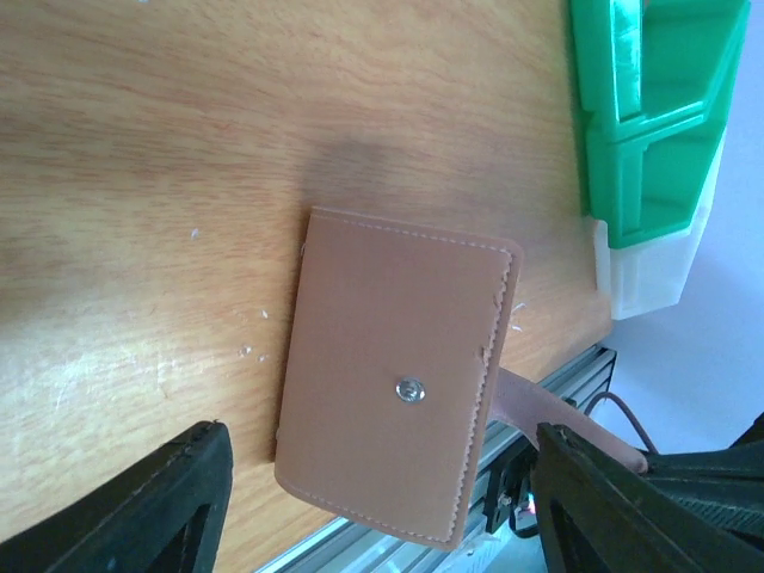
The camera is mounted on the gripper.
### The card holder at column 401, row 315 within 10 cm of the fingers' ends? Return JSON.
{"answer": true}

